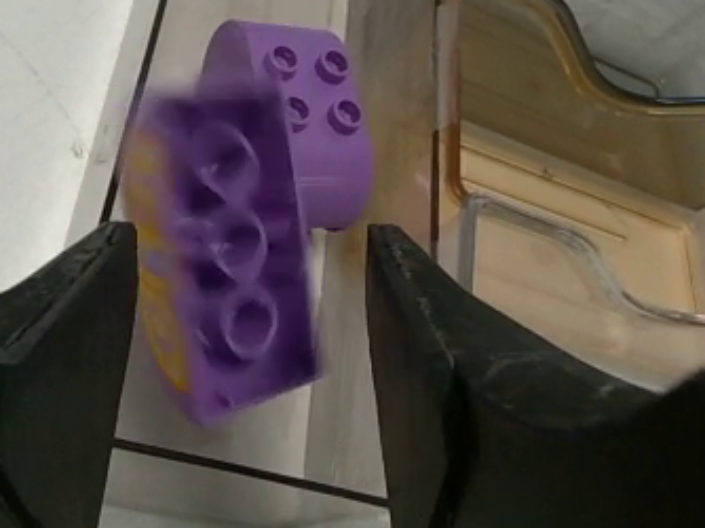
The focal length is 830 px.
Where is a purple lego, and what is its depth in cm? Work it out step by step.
Position in the image: (305, 62)
Endpoints: (244, 22), (368, 195)
Size in the image = √((368 - 244)² + (195 - 22)²) = 213 px
Actual size ≈ 5.9 cm
Depth = focal length × actual size / size in the image = 830 × 5.9 / 213 = 23.0 cm
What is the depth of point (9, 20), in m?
0.247
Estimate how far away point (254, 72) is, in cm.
22.3
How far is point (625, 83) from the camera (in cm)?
36.0
